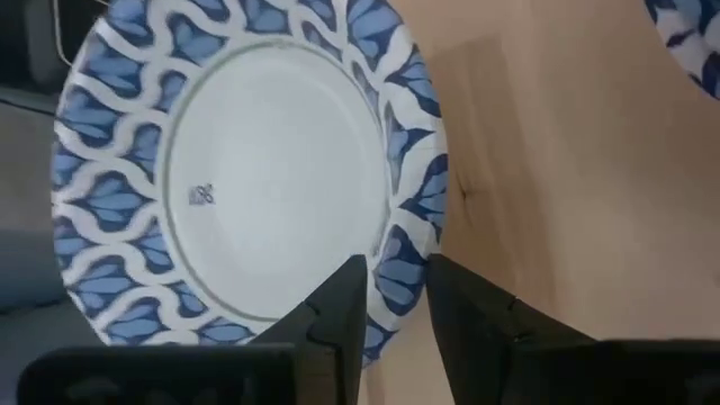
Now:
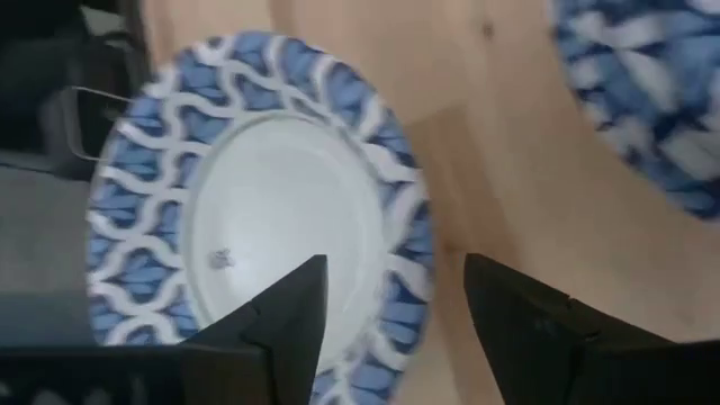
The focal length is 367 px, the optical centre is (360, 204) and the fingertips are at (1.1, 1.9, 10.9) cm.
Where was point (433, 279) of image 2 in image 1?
[440, 238]
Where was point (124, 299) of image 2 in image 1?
[91, 225]
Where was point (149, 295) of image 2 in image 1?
[119, 223]
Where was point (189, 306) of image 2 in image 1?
[163, 240]
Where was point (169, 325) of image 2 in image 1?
[140, 259]
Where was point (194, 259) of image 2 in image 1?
[170, 190]
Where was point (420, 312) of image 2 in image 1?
[419, 273]
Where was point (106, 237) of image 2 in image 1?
[74, 155]
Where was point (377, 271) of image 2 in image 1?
[378, 223]
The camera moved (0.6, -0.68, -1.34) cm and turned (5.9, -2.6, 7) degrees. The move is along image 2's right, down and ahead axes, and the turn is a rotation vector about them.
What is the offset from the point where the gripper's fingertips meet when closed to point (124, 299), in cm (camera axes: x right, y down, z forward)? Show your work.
Match in image 1: (91, 225)
Lens distortion: small
Corrected for the turn = (91, 225) rotated by (-5.9, 2.6, -7) degrees = (119, 293)
Disparity in y = 293 - 299 = -6 px, too small to triangulate
Depth ~ 18.8 cm
Right of the camera = (x - centre x) * depth / focal length = (124 - 360) * 18.8 / 367 = -12.1 cm
Down from the camera = (y - centre y) * depth / focal length = (299 - 204) * 18.8 / 367 = 4.9 cm
From the fingertips = (right, down, depth) - fingertips = (-12.1, 4.9, 18.8) - (1.1, 1.9, 10.9) = (-13.2, 3.0, 7.9) cm
Would closing now pinch that exact spot? no
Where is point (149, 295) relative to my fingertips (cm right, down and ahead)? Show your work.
Match in image 1: (119, 223)
Lens distortion: small
Corrected for the turn = (119, 223) rotated by (-5.9, 2.6, -7) degrees = (145, 288)
Disparity in y = 288 - 295 = -7 px, too small to triangulate
Depth ~ 19.4 cm
Right of the camera = (x - centre x) * depth / focal length = (149 - 360) * 19.4 / 367 = -11.2 cm
Down from the camera = (y - centre y) * depth / focal length = (295 - 204) * 19.4 / 367 = 4.8 cm
From the fingertips = (right, down, depth) - fingertips = (-11.2, 4.8, 19.4) - (1.1, 1.9, 10.9) = (-12.3, 2.9, 8.5) cm
Would closing now pinch that exact spot? no
